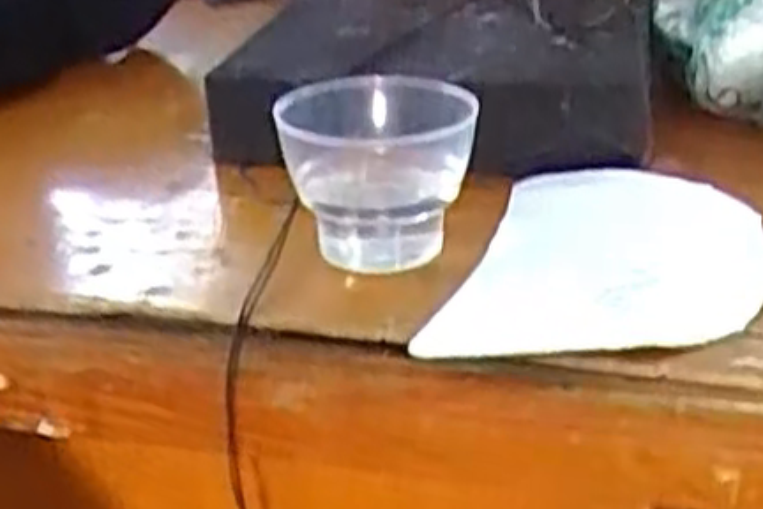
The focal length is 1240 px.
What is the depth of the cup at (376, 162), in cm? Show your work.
Edge pixels: (272, 117), (478, 117)
Physical span ≈ 6.1 cm
Span in the image = 478 - 272 = 206 px
Distance = focal length * physical span / span in the image = 1240 * 6.1 / 206 = 36.7 cm
